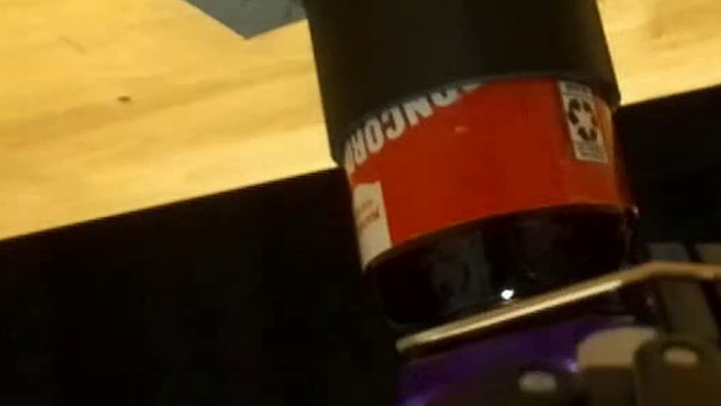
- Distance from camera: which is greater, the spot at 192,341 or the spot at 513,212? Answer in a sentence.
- Comparing how far the spot at 192,341 and the spot at 513,212 are from the camera, the farther is the spot at 192,341.
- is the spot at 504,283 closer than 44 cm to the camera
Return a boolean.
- true
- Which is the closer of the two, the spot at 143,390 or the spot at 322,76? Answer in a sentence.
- When the spot at 143,390 and the spot at 322,76 are compared by distance to the camera, the closer is the spot at 322,76.
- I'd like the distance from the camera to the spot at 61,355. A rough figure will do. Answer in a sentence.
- The estimated depth of the spot at 61,355 from the camera is 99 cm.
